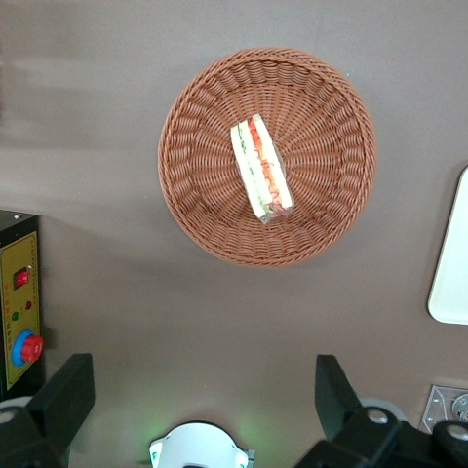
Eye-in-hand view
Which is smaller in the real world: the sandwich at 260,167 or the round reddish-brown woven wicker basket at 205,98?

sandwich

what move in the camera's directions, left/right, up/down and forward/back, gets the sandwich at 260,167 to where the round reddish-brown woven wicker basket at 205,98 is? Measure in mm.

left 73, up 99, forward 35

